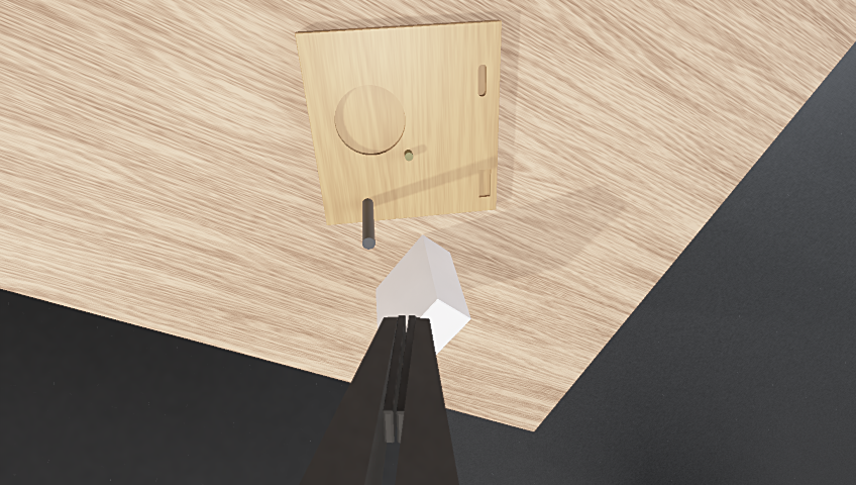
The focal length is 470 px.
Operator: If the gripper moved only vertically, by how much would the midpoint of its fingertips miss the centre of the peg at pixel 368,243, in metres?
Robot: About 0.065 m
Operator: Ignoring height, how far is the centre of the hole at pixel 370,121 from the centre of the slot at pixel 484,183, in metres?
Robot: About 0.101 m
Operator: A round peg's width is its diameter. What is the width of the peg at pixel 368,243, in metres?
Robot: About 0.009 m
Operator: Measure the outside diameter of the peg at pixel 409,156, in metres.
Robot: About 0.006 m
